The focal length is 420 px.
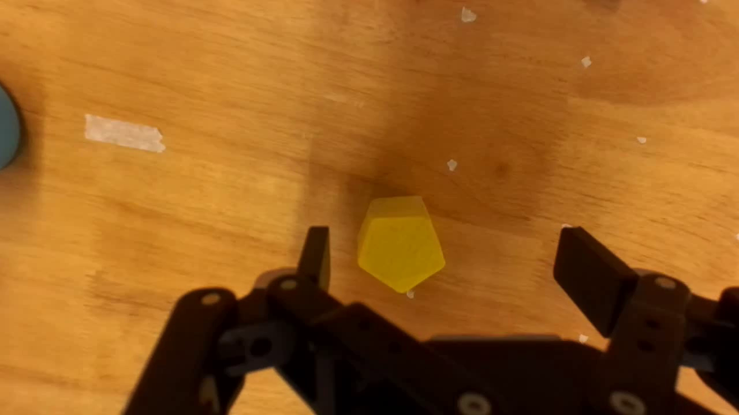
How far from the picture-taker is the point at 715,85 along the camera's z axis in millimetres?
202

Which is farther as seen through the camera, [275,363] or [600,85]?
[600,85]

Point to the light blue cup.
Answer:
(7, 128)

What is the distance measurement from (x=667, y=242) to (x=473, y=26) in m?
0.15

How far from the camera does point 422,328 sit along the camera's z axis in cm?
23.8

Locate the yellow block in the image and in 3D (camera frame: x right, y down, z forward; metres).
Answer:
[402, 247], at (0.013, 0.017, 0.184)

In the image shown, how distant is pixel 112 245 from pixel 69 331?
0.06 m

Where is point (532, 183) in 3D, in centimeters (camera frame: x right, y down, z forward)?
(8.2, -1.3, 21.6)

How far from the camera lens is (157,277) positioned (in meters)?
0.23

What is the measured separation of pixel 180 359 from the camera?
0.281ft

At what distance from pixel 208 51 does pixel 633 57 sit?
0.20 metres

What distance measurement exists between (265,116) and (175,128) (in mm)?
47

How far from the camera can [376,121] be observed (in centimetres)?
21.0

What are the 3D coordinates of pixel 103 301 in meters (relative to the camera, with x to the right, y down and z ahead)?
(-0.150, 0.052, 0.238)

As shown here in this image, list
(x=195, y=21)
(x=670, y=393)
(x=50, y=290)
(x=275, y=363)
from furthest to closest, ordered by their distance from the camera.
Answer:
(x=50, y=290) → (x=195, y=21) → (x=275, y=363) → (x=670, y=393)

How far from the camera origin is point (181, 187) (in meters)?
0.22

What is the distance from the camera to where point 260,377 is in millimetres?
249

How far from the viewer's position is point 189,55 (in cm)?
20.5

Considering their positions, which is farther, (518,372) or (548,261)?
(548,261)
